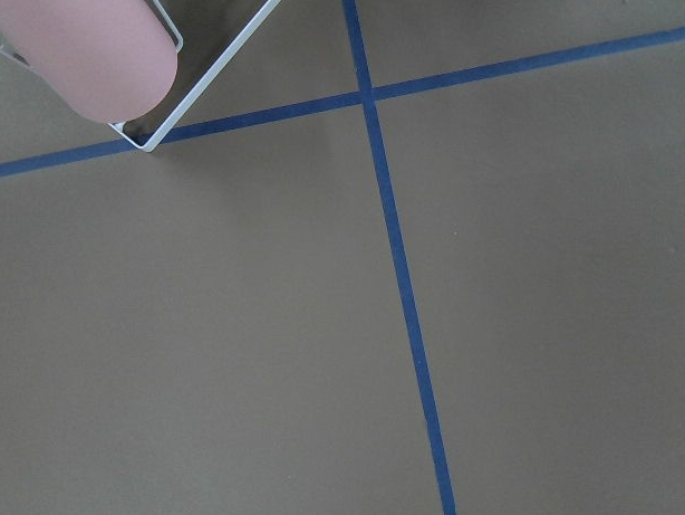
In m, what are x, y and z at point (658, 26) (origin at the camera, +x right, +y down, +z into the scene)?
(0.239, -0.174, 0.390)

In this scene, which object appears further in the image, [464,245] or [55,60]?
[464,245]

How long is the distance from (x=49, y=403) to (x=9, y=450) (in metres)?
0.048

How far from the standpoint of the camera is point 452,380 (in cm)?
39.4

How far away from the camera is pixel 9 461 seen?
0.394 m

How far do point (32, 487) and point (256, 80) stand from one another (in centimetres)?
35.3

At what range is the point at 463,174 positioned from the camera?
1.286 feet

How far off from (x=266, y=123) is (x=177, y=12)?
105 millimetres

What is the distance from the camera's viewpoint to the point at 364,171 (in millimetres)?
392

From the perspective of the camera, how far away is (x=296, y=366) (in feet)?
1.290

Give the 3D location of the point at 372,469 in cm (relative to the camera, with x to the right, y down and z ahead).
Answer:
(2.3, 16.2, 39.4)

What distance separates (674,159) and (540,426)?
0.226 m

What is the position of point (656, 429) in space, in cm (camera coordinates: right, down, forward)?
(24.1, 13.2, 39.4)

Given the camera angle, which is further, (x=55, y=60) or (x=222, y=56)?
(x=222, y=56)

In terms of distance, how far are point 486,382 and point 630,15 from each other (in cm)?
29.8

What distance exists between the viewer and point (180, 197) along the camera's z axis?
1.286ft

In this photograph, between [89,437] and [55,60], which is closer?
[55,60]

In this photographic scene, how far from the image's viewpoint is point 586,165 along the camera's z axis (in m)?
0.392

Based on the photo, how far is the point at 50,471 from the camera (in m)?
0.394

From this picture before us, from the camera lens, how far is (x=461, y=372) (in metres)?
0.393

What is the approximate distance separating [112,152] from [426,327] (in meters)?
0.271
